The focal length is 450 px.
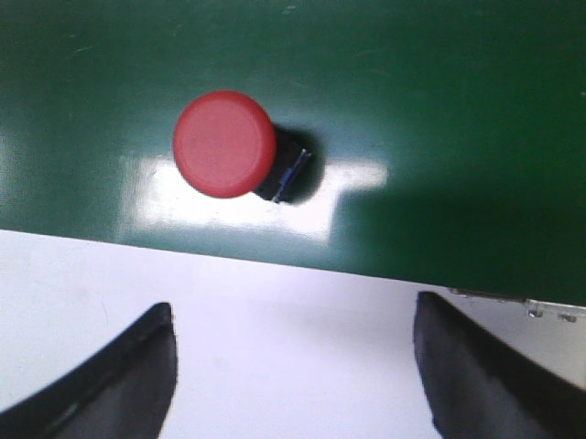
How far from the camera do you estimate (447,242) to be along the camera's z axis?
0.704 ft

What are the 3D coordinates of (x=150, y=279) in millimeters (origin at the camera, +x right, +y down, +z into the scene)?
(-99, 50, 320)

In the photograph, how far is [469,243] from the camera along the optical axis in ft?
0.70

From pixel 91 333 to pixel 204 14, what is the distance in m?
0.23

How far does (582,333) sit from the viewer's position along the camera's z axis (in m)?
0.27

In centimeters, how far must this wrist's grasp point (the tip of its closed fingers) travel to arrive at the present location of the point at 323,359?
19.4

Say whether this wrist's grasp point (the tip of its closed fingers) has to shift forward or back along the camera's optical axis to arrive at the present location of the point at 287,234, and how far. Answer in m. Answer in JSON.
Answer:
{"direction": "forward", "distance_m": 0.113}

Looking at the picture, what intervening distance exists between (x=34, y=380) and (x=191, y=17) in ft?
0.93

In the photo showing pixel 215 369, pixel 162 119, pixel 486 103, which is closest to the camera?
pixel 486 103

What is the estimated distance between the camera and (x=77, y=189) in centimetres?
25.0

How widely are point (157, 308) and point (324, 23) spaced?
170mm

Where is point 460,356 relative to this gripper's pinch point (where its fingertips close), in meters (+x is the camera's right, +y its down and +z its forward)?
(0.028, -0.005, -0.033)

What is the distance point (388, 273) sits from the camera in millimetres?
220

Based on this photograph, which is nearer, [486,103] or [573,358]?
[486,103]

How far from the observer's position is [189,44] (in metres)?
0.24

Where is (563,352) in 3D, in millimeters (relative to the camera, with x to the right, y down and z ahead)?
(162, 85, 269)

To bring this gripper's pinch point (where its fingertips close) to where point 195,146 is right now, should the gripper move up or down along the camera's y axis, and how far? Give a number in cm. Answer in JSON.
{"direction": "up", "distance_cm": 5.4}

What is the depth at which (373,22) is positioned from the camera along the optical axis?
21.9 cm

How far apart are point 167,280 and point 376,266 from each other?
163mm

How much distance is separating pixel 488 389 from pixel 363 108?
0.548 ft

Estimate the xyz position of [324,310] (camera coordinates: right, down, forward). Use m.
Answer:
(0.023, 0.067, 0.296)

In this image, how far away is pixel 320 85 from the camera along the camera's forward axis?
0.734 feet

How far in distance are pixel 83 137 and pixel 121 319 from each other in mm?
141

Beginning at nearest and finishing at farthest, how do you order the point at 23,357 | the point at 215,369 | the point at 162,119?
the point at 162,119 < the point at 215,369 < the point at 23,357

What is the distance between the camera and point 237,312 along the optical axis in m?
0.31

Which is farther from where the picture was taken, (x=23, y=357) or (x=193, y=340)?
(x=23, y=357)

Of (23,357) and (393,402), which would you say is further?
(23,357)
